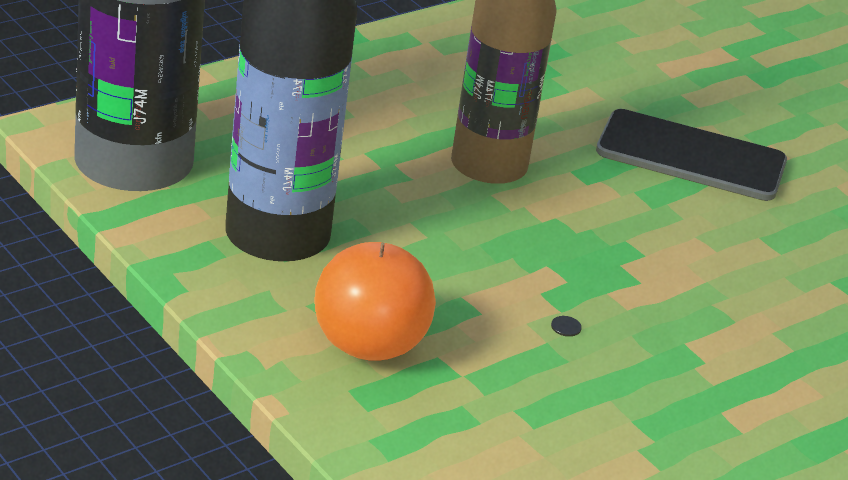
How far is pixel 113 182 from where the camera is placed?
148.1cm

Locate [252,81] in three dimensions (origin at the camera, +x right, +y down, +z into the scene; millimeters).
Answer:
(-114, -106, 1364)

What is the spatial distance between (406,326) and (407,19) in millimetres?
486

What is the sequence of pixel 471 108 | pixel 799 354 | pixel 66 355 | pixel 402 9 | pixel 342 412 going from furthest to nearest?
pixel 402 9
pixel 66 355
pixel 471 108
pixel 799 354
pixel 342 412

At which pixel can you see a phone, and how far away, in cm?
[692, 154], 160.4 cm

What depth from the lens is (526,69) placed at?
4.907ft

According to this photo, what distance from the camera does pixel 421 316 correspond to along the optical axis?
1328 millimetres

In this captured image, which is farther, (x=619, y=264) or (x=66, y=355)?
(x=66, y=355)

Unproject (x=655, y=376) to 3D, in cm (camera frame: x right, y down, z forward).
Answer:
(15.7, 9.2, 138.2)

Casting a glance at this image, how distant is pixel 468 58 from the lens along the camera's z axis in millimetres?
1514

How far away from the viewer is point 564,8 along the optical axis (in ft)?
5.878

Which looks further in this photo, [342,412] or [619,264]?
[619,264]

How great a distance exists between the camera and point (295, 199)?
1.407 meters

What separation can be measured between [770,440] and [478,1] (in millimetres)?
387

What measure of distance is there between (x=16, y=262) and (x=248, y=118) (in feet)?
4.204

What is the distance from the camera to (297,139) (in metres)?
1.378

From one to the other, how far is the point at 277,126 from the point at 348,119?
23.1cm

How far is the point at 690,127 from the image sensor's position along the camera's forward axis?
163.7 centimetres
